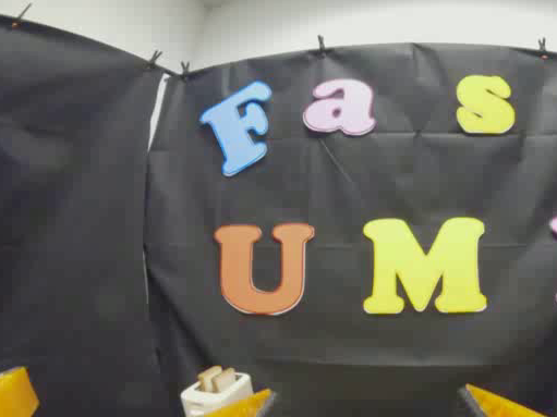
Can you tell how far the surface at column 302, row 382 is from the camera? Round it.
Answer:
roughly 94 centimeters
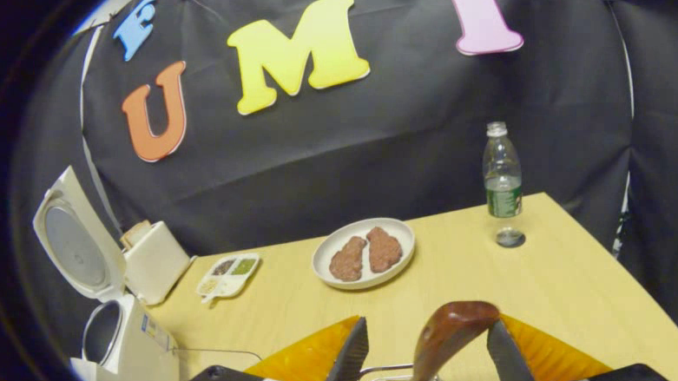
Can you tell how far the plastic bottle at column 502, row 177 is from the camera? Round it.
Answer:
roughly 37 centimeters
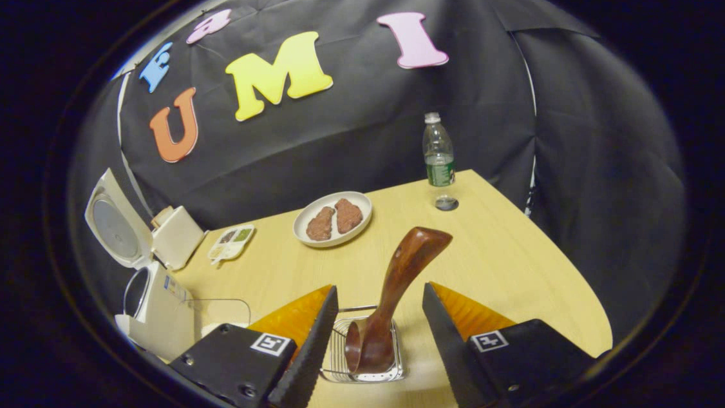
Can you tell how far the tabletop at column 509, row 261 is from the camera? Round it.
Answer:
roughly 26 centimeters
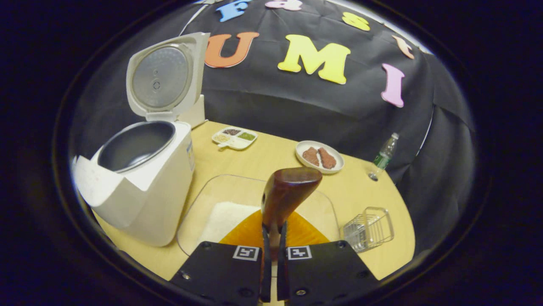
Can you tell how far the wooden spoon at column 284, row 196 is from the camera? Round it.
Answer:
roughly 8 centimeters
